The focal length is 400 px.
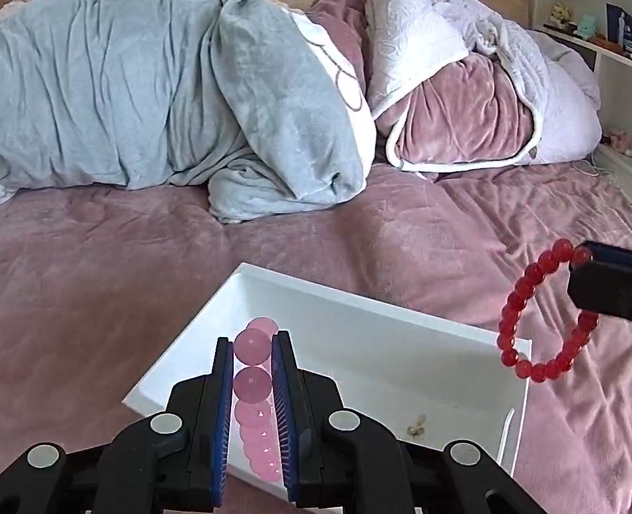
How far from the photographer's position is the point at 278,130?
56.0cm

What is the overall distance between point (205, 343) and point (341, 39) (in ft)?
1.948

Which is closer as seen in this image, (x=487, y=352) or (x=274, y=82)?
(x=487, y=352)

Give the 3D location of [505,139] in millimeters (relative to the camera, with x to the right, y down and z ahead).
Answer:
(437, -255, 798)

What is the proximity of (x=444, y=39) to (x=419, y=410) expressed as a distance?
71.0 centimetres

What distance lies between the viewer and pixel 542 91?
82.1 centimetres

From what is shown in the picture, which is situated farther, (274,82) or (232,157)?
(232,157)

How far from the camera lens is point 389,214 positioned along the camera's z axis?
599 mm

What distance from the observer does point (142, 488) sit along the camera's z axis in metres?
0.058

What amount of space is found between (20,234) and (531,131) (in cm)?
110.6

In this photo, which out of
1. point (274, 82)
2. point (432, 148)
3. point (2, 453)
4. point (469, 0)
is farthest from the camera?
point (469, 0)

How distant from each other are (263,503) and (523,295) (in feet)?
0.914

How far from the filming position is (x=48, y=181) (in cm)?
64.7

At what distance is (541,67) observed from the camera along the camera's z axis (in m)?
0.840

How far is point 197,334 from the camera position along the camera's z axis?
34.0cm

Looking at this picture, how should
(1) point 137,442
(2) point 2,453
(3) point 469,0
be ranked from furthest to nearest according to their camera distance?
1. (3) point 469,0
2. (2) point 2,453
3. (1) point 137,442

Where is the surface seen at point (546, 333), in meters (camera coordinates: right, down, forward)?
(0.316, 0.102, 0.465)

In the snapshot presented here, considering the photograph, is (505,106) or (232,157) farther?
(505,106)

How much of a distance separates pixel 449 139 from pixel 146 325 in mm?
662

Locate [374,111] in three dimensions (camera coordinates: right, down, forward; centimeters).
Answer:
(11.8, -27.5, 72.1)

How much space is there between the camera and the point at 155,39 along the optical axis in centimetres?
59.6

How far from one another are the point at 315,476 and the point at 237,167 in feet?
1.981

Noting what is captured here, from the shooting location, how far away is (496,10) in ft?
3.655
